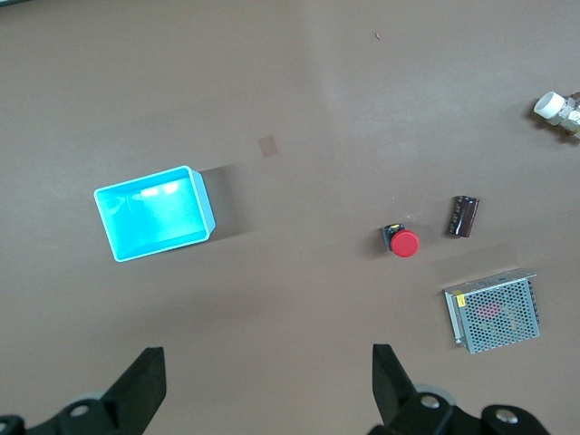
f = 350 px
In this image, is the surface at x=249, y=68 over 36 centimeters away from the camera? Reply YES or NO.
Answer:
YES
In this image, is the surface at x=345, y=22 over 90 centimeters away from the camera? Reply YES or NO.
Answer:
NO
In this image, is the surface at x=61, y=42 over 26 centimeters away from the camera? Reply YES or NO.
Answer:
YES
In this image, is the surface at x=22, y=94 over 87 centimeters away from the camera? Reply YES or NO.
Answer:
NO
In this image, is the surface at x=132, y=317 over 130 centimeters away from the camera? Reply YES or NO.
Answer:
NO
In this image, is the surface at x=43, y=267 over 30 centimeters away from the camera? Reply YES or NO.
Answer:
YES
